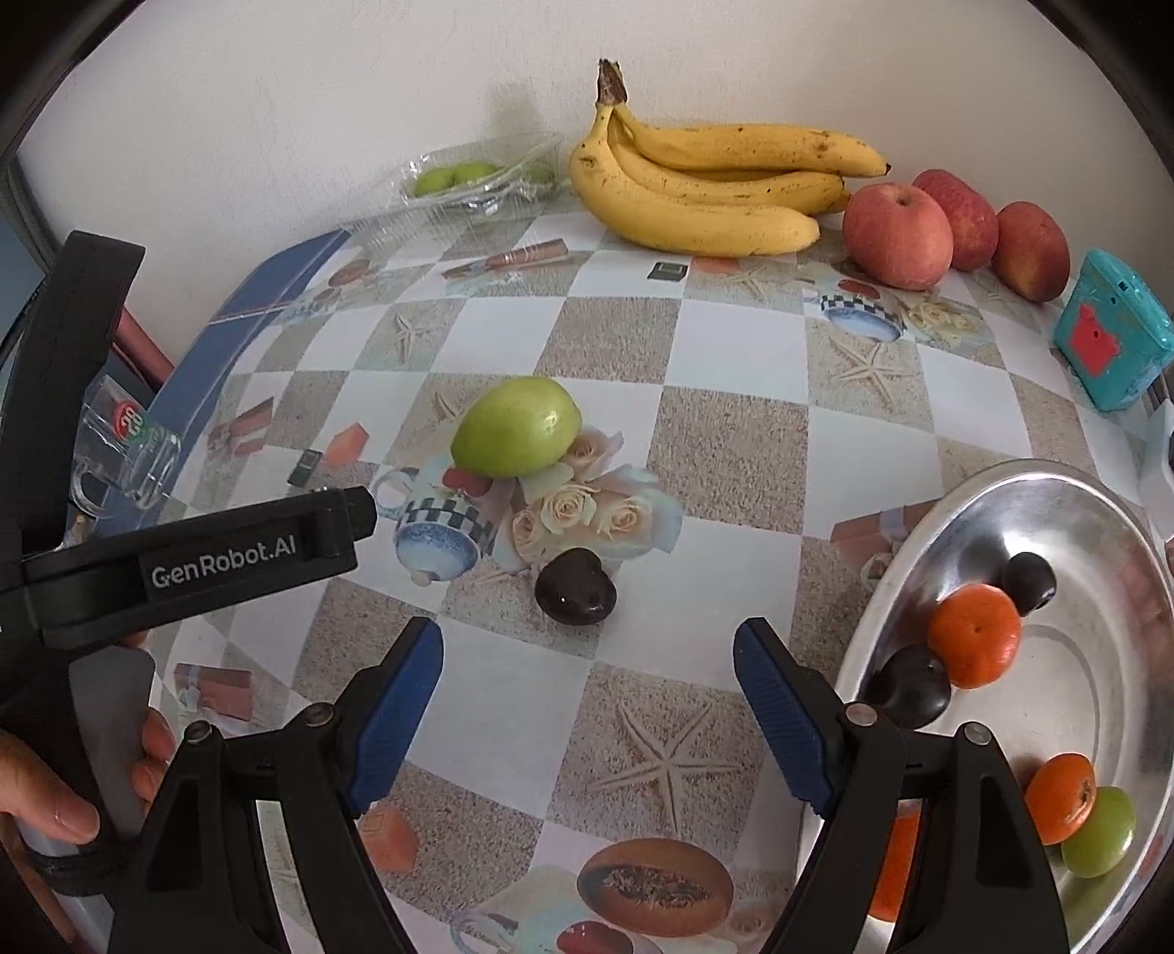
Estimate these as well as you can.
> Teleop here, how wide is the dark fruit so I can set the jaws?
Roughly 1.0 inches
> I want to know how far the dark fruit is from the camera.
Roughly 5.8 inches
